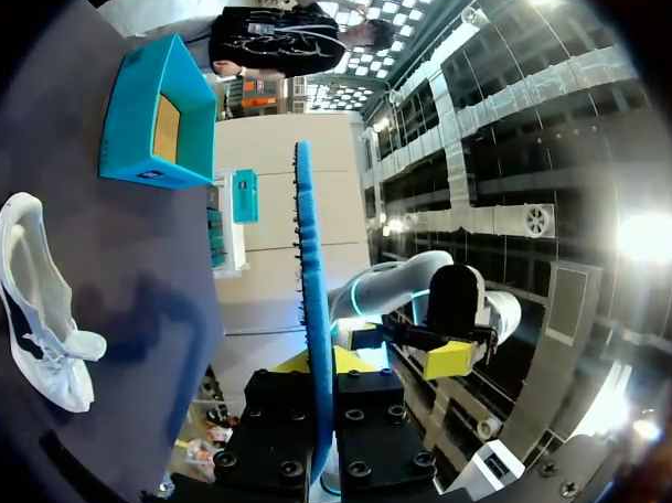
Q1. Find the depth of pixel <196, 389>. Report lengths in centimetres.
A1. Approximately 56.3 centimetres.

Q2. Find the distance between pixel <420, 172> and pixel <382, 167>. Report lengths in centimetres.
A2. Approximately 162.1 centimetres.

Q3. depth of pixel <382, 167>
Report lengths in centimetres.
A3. Approximately 666.8 centimetres.

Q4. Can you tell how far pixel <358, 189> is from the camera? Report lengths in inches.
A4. Approximately 94.8 inches.

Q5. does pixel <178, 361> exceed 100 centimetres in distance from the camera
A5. No.

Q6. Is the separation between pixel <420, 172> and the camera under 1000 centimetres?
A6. Yes.

